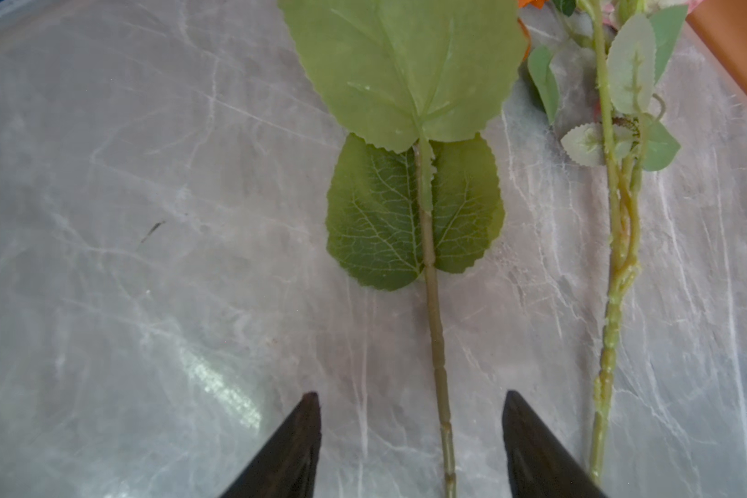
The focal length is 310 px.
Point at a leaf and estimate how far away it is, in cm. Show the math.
Position in the image: (631, 53)
Edges: (607, 63), (653, 64)
Size in pixels = √((653 - 607)² + (64 - 63)²) = 46 px
Real size ≈ 1.9 cm
Depth = focal length × real size / size in pixels = 310 × 1.9 / 46 = 12.8 cm
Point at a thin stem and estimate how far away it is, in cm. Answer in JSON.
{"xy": [422, 150], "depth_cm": 11.2}
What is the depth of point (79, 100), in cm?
11.1
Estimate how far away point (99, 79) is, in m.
0.114
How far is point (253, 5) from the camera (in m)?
0.131
